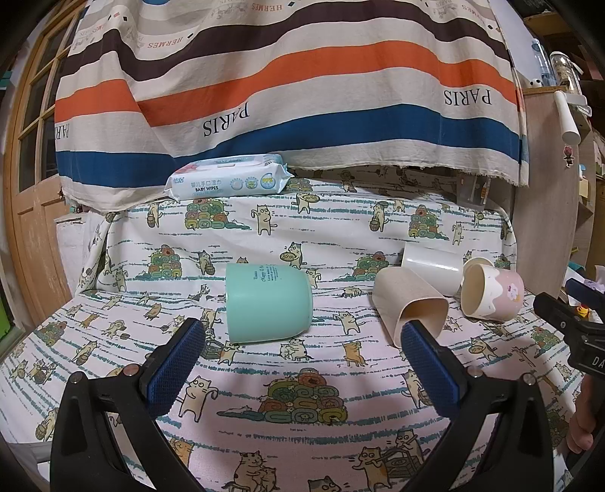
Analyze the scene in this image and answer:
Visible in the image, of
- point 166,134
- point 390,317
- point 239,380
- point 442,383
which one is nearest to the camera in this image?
point 442,383

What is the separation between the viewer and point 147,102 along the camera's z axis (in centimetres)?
29.6

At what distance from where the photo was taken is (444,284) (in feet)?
1.095

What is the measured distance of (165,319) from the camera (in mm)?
282

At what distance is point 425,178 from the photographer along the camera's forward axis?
53.2cm

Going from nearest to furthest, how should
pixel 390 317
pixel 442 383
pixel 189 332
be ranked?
pixel 442 383
pixel 189 332
pixel 390 317

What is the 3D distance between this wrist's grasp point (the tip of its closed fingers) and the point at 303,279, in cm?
11.7

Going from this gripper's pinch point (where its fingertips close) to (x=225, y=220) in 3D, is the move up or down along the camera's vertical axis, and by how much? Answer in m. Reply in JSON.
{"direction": "up", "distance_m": 0.089}

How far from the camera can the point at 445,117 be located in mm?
356

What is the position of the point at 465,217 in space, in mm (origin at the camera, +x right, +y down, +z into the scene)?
(354, -75, 407)

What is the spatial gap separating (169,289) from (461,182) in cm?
63.6

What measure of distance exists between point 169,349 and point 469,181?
1.810ft

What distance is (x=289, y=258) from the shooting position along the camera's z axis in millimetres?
399

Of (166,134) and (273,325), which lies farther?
(166,134)

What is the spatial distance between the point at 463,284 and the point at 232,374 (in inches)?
14.40

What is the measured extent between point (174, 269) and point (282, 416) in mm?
331

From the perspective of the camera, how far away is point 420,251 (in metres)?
0.356

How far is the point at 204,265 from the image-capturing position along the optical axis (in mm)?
389

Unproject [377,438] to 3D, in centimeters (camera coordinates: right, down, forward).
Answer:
(6.1, 14.8, 13.4)

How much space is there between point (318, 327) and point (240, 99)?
0.434 m

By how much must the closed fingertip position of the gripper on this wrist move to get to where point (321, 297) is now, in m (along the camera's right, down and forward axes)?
(0.032, 0.034, 0.227)

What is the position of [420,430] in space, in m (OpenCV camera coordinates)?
(0.100, 0.150, 0.133)

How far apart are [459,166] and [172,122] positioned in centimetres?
58.8

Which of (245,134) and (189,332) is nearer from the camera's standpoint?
(189,332)

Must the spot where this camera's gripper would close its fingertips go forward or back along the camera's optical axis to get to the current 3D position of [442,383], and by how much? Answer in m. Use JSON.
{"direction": "back", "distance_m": 0.069}

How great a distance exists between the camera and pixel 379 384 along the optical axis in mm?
193

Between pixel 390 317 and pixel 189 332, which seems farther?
pixel 390 317
